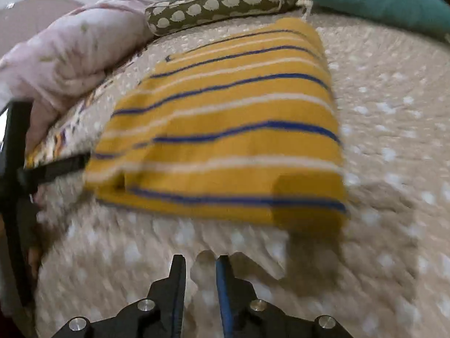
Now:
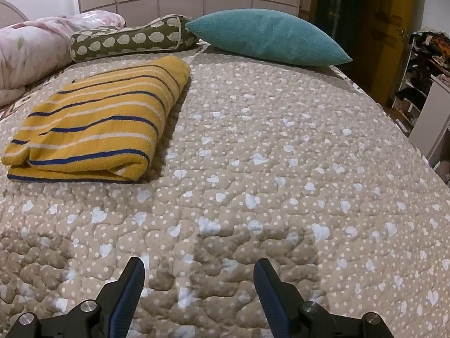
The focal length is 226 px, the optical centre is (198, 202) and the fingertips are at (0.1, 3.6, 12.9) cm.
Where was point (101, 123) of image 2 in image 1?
[247, 132]
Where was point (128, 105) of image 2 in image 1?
[290, 100]
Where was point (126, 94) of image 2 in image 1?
[274, 79]
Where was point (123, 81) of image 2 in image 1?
[254, 54]
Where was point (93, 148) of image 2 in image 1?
[244, 184]
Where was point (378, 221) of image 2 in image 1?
out of view
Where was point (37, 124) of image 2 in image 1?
[127, 126]
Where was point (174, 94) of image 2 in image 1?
[329, 75]
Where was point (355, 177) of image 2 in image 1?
out of view
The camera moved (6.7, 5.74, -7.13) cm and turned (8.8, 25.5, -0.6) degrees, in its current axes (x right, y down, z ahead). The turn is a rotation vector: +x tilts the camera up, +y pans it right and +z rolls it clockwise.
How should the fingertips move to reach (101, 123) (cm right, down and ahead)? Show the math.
In image 1: (247, 132)
Lens distortion: too large to triangulate
Depth ≈ 19.8 cm
Right of the camera ≈ -9.5 cm
Down from the camera ≈ -7.8 cm
Offset = (right, down, depth) − fingertips = (-9.5, -7.8, 19.8) − (0.1, 3.6, 12.9) = (-9.6, -11.4, 6.9) cm
Is that point where the fingertips would close? no
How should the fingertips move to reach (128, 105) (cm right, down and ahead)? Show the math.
In image 1: (290, 100)
Lens distortion: too large to triangulate
Depth ≈ 20.8 cm
Right of the camera ≈ -7.1 cm
Down from the camera ≈ -10.0 cm
Offset = (right, down, depth) − fingertips = (-7.1, -10.0, 20.8) − (0.1, 3.6, 12.9) = (-7.2, -13.6, 7.9) cm
Is that point where the fingertips would close? no
